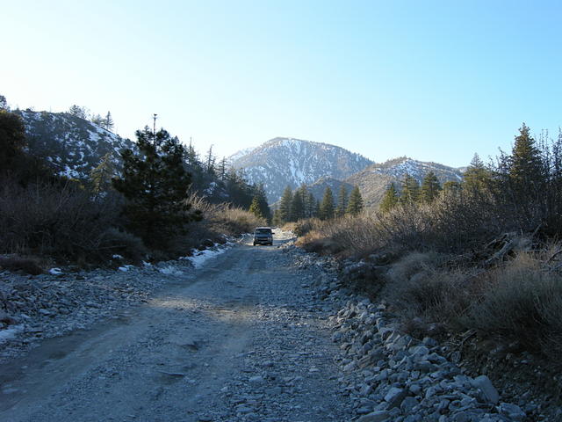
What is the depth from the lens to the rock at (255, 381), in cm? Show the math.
Opposite edges: (247, 380), (264, 379)
Physical span across the line of sight ≈ 21.3 cm
Span in pixels = √((264 - 247)² + (380 - 379)²) = 17 px
Focal length ≈ 350 px
Depth = focal length × physical span / span in pixels = 350 × 21.3 / 17 = 438.5 cm
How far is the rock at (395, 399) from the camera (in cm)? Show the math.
Opposite edges: (384, 397), (405, 397)
Physical span across the line of sight ≈ 21.5 cm
Span in pixels = 405 - 384 = 21 px
Depth = focal length × physical span / span in pixels = 350 × 21.5 / 21 = 358.3 cm
